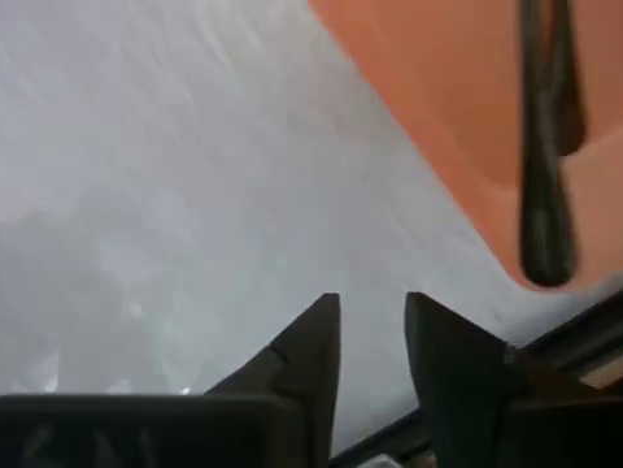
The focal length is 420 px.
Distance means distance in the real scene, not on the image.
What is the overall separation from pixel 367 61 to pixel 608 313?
171 mm

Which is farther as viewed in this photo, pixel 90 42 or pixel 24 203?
pixel 24 203

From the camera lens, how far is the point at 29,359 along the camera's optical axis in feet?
0.931

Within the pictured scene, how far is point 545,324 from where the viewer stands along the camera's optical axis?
217 mm

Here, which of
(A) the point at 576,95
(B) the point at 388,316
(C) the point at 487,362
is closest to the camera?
(C) the point at 487,362

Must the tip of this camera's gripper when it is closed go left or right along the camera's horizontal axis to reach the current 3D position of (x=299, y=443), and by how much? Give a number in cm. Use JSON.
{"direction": "left", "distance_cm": 1.7}

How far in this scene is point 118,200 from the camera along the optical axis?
0.224 m

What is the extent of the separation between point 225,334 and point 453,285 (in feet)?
0.441

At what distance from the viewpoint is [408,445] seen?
0.818 ft

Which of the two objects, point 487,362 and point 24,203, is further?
point 24,203

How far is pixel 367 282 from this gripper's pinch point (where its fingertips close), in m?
0.115

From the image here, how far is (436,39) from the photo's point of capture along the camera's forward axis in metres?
0.168

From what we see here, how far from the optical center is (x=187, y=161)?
20.9 centimetres

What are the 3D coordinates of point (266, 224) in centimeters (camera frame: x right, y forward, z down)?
(-2.3, 21.7, -0.5)

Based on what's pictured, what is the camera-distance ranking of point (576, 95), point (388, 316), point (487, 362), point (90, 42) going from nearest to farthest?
point (487, 362) → point (576, 95) → point (90, 42) → point (388, 316)

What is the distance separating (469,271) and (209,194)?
138mm

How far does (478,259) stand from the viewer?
20.8 centimetres

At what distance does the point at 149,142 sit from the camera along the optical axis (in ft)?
0.682

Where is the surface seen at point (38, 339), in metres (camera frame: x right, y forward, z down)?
(-0.175, 0.275, 0.068)

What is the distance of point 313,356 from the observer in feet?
0.228

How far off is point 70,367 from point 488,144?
286mm

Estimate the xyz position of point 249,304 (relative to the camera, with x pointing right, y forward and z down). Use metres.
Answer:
(-0.035, 0.240, 0.040)

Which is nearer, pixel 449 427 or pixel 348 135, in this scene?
pixel 449 427

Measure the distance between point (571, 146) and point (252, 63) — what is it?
0.142 m

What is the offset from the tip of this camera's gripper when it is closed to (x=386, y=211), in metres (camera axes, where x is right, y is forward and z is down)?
(0.021, 0.096, -0.030)

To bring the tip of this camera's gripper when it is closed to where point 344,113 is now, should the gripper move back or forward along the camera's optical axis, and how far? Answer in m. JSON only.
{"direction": "forward", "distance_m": 0.080}

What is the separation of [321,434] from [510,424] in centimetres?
3.1
